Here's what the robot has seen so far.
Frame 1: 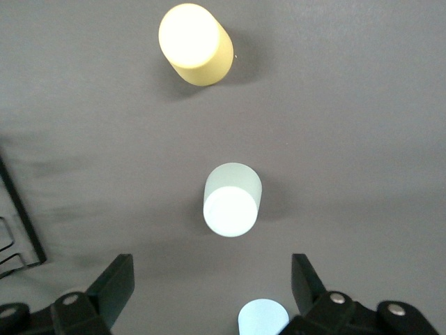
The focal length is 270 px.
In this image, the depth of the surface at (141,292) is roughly 404 millimeters.
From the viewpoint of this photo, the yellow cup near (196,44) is 249 millimeters away.
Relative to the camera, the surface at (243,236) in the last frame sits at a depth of 377 millimeters.
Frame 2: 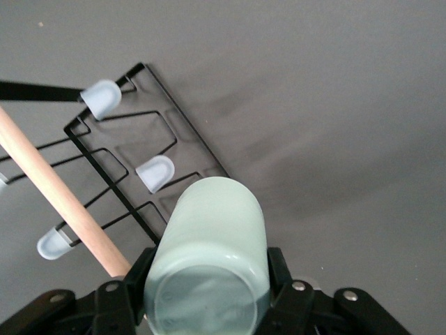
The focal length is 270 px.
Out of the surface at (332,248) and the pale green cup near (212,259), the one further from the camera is the surface at (332,248).
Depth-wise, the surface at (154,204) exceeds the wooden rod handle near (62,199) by 184 millimeters.
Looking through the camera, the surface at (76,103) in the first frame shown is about 348 millimeters away.
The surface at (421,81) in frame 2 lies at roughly 311 millimeters from the camera.
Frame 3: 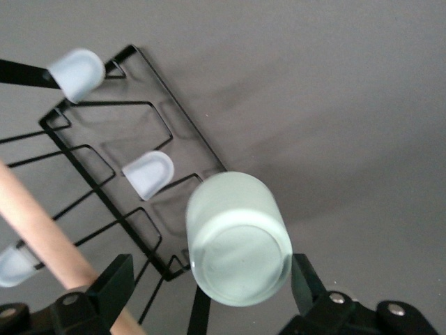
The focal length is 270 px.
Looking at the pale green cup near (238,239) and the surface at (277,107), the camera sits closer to the pale green cup near (238,239).
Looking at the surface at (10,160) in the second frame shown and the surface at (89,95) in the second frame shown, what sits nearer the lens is the surface at (89,95) in the second frame shown.
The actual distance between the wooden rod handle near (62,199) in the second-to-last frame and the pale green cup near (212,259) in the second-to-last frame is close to 115 millimeters.
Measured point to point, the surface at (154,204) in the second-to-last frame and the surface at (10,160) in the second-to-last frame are 198 millimeters apart.
